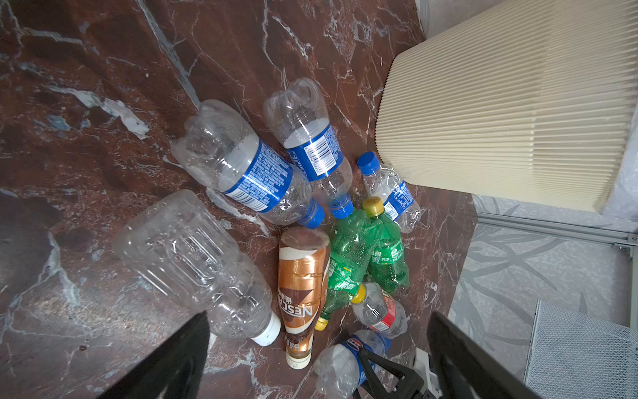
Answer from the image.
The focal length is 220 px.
In reality, the brown bottle located at column 299, row 290 is 5.3 centimetres wide.
Judging from the image, the brown bottle located at column 299, row 290 is about 17.1 centimetres long.
Seen from the camera, the brown bottle located at column 299, row 290 lies at a depth of 23.7 centimetres.
